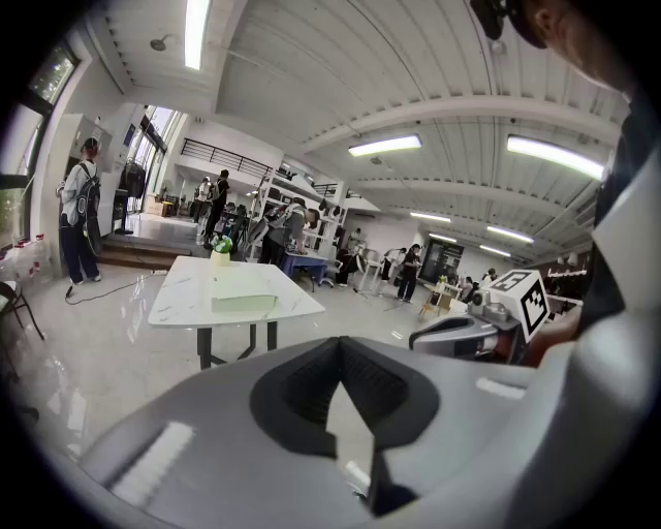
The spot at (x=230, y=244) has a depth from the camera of 2.9 ft.
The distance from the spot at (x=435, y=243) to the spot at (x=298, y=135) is 17.9 ft.
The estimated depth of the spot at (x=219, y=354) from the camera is 3.1 ft.
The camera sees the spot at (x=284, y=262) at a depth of 7.8 ft.
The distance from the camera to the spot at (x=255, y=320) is 1.7 ft.
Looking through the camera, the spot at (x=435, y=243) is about 16.8 ft away.
